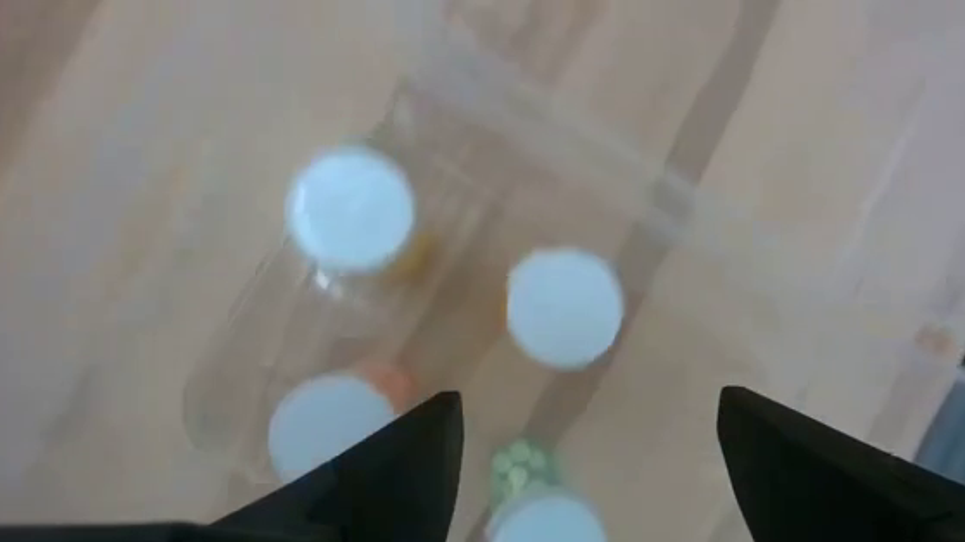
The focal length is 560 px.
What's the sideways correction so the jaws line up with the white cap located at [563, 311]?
left by 0.4 cm

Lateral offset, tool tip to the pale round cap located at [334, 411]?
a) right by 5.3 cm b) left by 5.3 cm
b) left by 5.3 cm

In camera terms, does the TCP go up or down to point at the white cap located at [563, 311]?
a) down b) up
b) up

